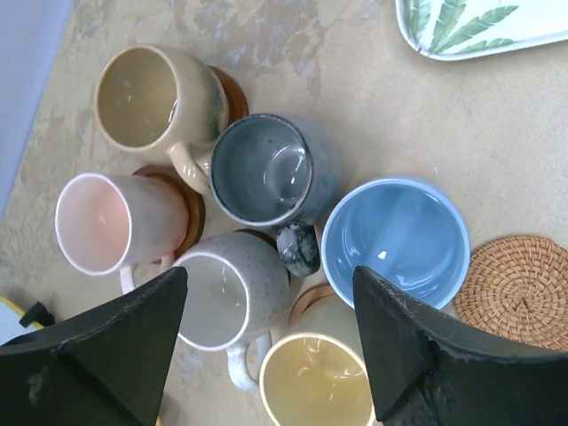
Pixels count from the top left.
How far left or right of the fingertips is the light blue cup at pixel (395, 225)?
98 mm to the right

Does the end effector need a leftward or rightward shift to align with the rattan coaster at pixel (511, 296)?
Right

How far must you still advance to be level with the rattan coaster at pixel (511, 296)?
52 mm

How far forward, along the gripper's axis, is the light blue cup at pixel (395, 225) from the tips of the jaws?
106 mm

